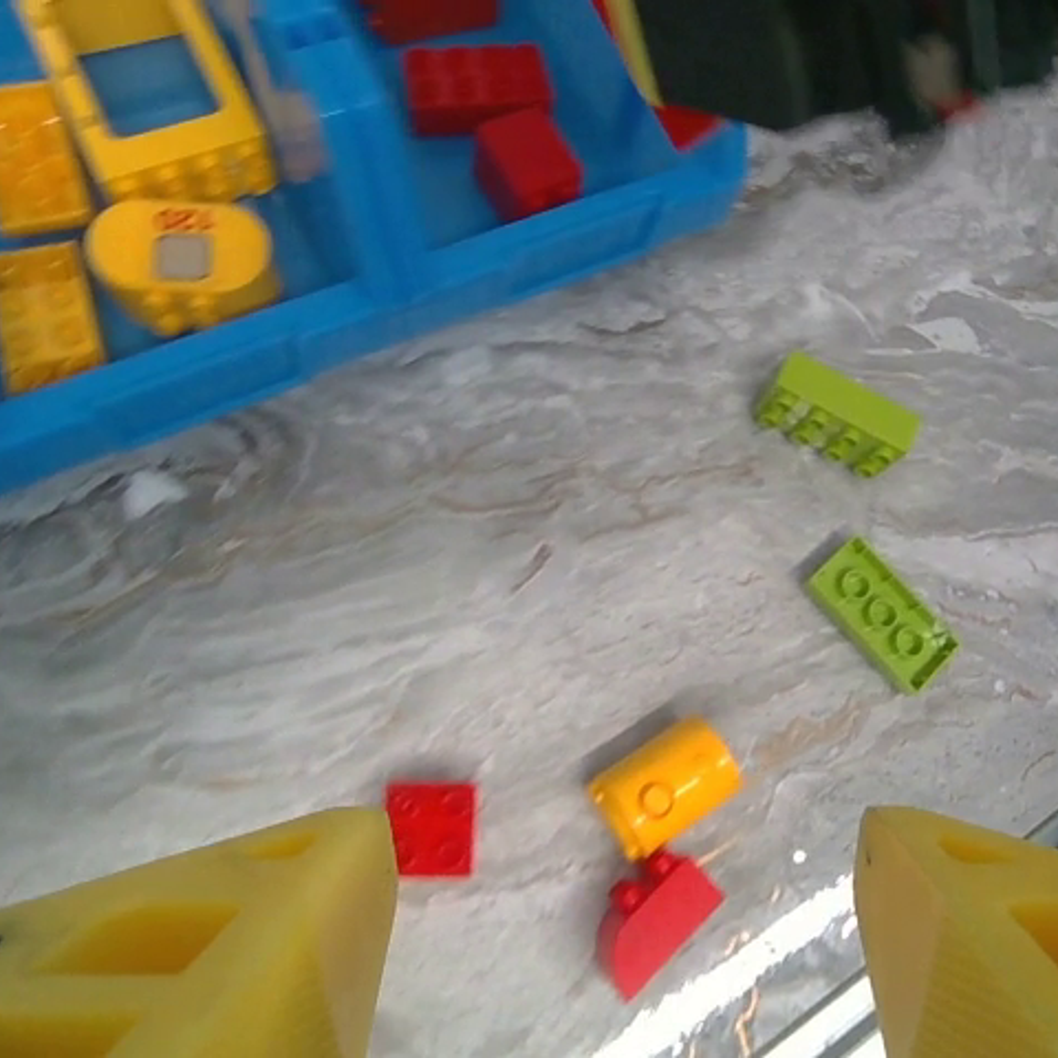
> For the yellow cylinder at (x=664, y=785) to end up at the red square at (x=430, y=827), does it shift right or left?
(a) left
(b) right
a
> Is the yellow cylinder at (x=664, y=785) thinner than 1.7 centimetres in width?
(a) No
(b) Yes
a
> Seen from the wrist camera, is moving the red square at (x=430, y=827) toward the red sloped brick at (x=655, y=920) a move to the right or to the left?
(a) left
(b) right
b
